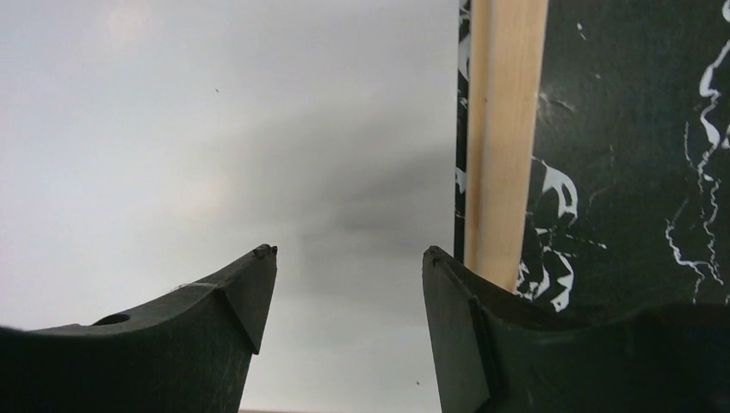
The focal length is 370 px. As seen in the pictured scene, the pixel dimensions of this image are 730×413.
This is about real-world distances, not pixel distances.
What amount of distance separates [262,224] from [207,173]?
0.114 ft

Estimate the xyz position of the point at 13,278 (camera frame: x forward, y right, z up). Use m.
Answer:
(0.222, -0.212, -0.041)

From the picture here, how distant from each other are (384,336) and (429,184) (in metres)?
0.096

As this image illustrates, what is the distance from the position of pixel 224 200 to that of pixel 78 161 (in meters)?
0.073

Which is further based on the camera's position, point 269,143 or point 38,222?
point 38,222

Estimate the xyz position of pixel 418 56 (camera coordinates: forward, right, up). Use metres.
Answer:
(0.138, 0.020, 0.057)

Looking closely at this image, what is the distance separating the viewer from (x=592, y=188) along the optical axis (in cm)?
15.4

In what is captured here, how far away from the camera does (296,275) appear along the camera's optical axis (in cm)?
19.5

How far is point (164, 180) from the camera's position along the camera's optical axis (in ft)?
0.580

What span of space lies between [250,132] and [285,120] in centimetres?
1.7

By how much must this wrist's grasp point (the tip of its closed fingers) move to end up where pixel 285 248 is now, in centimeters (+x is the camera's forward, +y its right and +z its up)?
(3.8, -3.2, -0.1)

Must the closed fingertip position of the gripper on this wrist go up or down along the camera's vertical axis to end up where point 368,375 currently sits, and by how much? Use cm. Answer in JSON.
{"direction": "down", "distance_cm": 8.2}

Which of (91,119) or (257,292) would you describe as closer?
(257,292)

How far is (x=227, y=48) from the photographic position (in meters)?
0.145

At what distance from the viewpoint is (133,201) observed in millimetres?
185

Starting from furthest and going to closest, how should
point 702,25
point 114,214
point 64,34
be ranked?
point 114,214 > point 64,34 > point 702,25

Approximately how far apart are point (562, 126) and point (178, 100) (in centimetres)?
15.7

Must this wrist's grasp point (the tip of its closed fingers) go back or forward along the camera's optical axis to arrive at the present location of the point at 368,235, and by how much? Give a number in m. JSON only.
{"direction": "forward", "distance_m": 0.028}

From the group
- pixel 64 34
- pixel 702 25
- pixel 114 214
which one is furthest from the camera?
pixel 114 214

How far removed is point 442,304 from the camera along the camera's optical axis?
114mm

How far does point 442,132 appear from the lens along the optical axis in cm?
15.1

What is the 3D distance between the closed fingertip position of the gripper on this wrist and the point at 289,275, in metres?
0.058

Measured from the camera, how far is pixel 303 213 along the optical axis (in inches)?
6.94

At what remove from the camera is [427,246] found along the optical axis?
6.96 inches

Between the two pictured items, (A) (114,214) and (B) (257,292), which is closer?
(B) (257,292)

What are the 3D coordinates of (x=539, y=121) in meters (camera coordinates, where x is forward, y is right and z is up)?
(0.144, 0.067, 0.034)

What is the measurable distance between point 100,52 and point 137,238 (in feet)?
0.303
